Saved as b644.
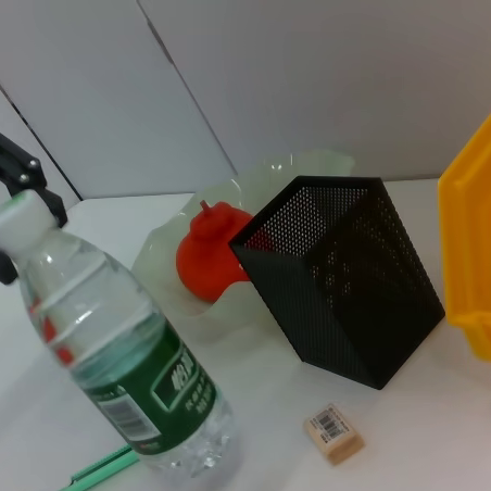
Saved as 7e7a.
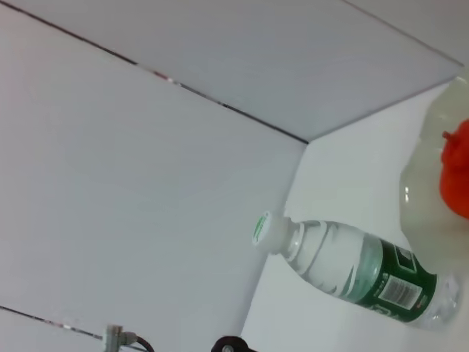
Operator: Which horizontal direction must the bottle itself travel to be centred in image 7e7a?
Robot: left
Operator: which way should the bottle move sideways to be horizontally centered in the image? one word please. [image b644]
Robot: right
